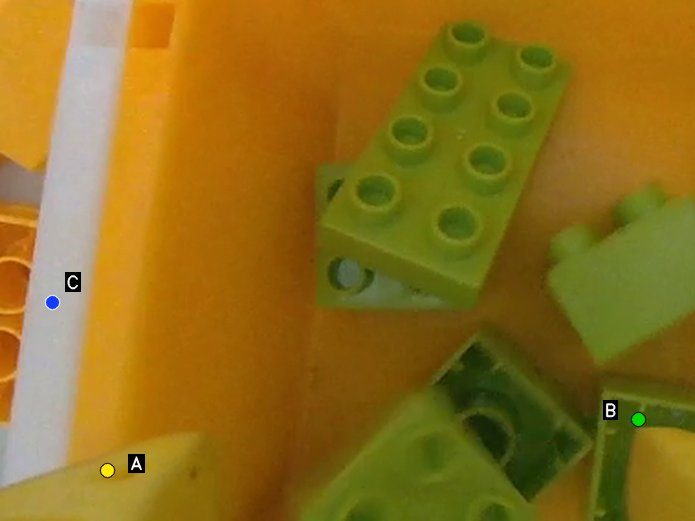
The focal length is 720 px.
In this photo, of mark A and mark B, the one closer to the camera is mark A.
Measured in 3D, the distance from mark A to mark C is 1.4 inches.
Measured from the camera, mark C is 4.4 inches away.
